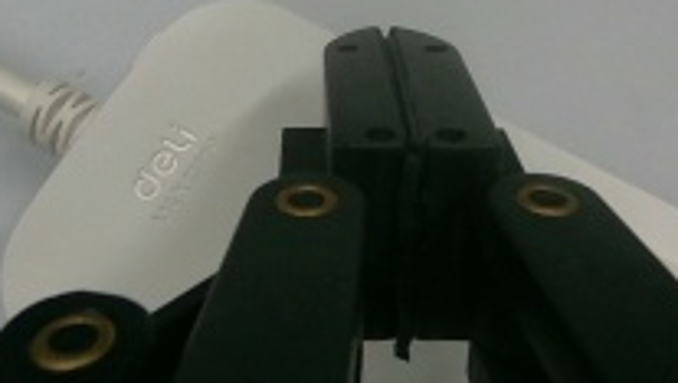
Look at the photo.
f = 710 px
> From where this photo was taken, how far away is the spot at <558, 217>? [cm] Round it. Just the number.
7
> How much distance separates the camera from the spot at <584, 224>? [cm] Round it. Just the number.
7
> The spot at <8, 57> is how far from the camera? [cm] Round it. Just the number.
15
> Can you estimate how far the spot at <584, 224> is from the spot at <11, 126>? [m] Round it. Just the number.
0.12
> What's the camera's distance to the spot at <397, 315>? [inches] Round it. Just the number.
4
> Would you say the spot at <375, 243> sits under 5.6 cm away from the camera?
nope
